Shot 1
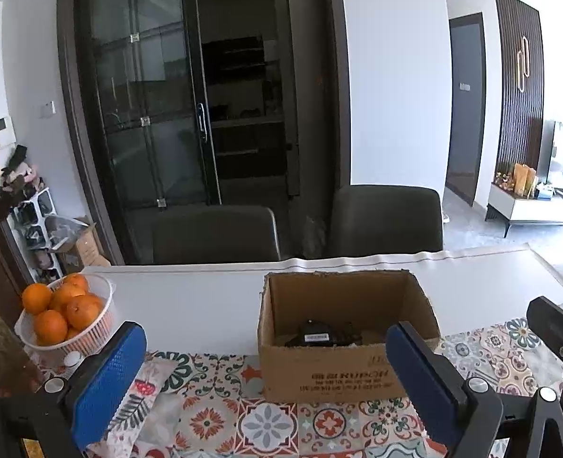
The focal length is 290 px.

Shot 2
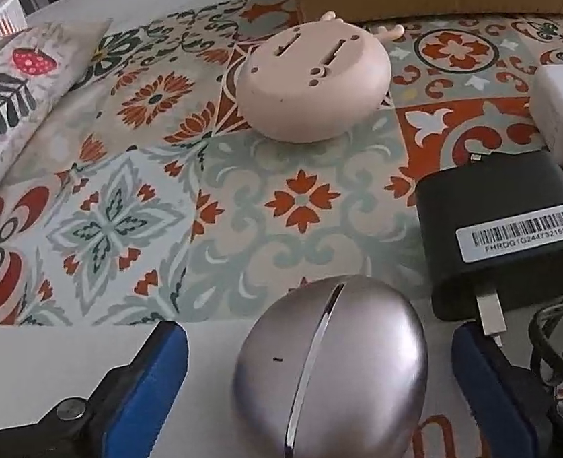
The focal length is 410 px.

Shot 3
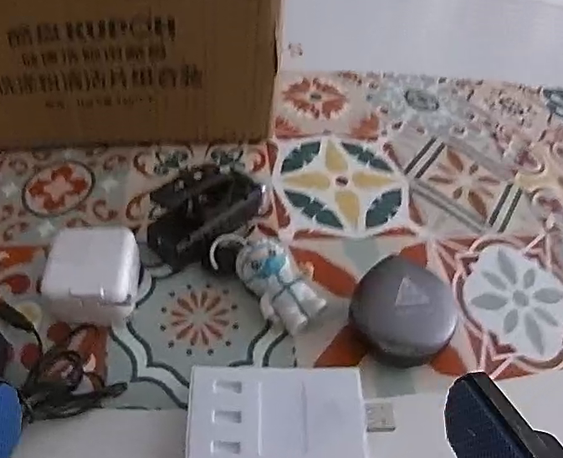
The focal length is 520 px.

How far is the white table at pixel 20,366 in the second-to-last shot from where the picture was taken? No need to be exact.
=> 150 mm.
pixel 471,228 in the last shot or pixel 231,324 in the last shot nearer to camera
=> Pixel 231,324 in the last shot.
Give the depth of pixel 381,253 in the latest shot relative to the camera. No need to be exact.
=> 294 mm.
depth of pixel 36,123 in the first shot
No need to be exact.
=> 1258 mm.
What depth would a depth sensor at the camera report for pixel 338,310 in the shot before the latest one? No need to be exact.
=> 104 mm.
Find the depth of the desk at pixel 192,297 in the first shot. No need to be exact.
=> 633 mm.
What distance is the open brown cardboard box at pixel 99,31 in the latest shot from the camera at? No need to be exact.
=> 270 mm.
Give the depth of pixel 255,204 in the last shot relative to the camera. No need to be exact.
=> 294 mm.
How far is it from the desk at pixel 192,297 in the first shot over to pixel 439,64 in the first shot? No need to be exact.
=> 1579 mm.
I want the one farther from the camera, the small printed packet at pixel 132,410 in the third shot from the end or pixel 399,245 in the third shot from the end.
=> Pixel 399,245 in the third shot from the end.
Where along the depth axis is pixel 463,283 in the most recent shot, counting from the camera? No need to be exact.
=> 284 mm.
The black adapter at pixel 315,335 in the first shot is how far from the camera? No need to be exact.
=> 433 mm.
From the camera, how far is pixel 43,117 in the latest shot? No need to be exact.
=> 310 mm.
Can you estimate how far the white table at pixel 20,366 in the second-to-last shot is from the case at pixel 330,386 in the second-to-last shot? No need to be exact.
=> 141 mm.
